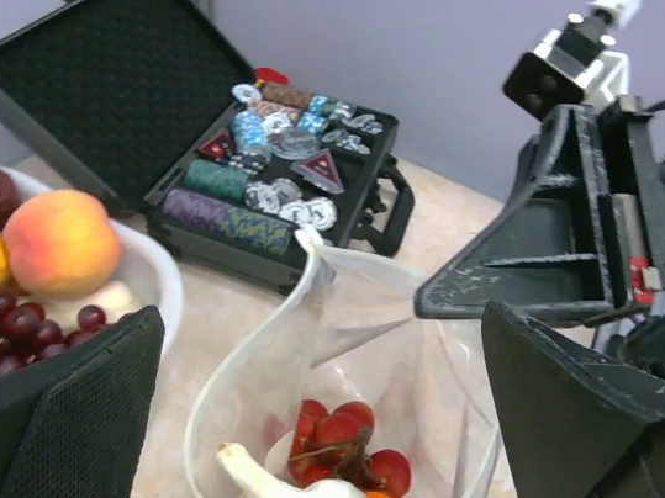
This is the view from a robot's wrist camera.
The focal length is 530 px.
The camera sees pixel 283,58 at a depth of 839mm.
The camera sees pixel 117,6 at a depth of 645mm.
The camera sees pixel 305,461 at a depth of 348mm.
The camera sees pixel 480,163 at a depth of 775mm.
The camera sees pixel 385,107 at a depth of 798mm.
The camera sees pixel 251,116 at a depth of 665mm.
